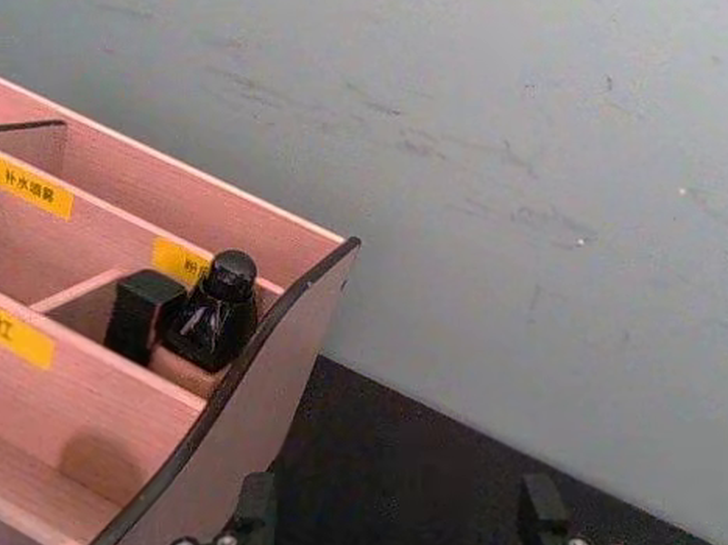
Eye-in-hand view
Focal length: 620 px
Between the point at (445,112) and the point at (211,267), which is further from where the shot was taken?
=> the point at (445,112)
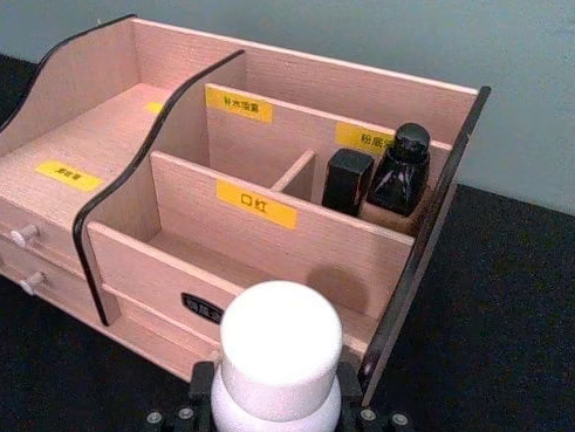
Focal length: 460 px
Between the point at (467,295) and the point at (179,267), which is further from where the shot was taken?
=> the point at (467,295)
